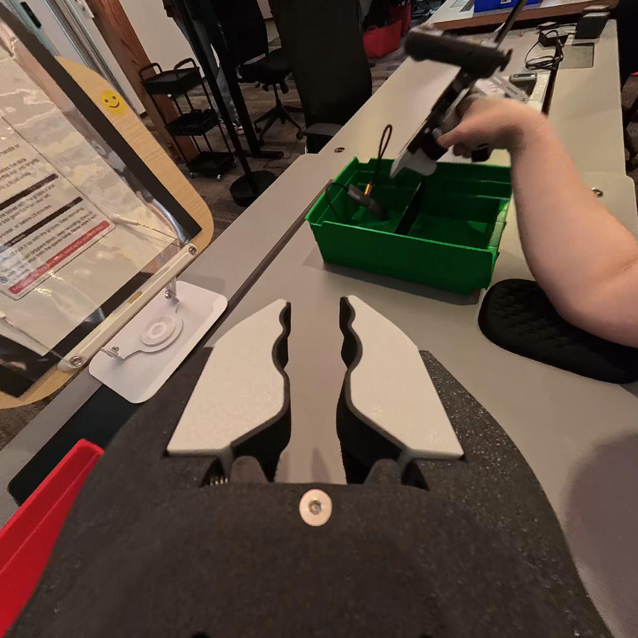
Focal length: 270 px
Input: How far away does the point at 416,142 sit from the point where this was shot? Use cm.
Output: 40.1 cm.
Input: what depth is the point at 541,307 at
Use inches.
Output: 14.8 in.
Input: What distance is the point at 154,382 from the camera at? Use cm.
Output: 42.6 cm.
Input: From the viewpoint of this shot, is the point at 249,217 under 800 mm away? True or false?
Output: True.
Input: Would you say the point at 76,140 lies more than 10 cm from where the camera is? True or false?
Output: True.
